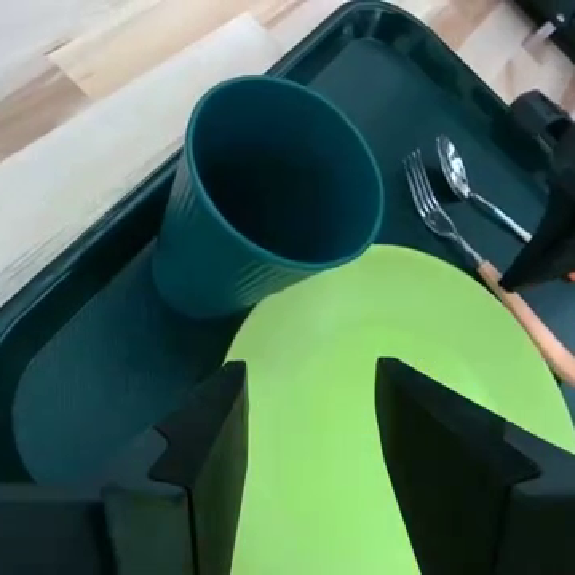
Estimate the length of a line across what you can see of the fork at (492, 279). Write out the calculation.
True size ~ 20.5 cm
Opposite edges: (402, 161), (574, 385)
Size in pixels = sqrt((574 - 402)**2 + (385 - 161)**2) = 282 px
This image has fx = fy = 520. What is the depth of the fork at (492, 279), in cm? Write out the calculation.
Depth = focal length * true size / size in pixels = 520 * 20.5 / 282 = 37.8 cm
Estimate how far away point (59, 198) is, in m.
0.265
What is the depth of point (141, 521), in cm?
4.1
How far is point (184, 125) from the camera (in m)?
0.314
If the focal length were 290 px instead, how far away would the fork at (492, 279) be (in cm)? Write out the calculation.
Depth = focal length * true size / size in pixels = 290 * 20.5 / 282 = 21.1 cm
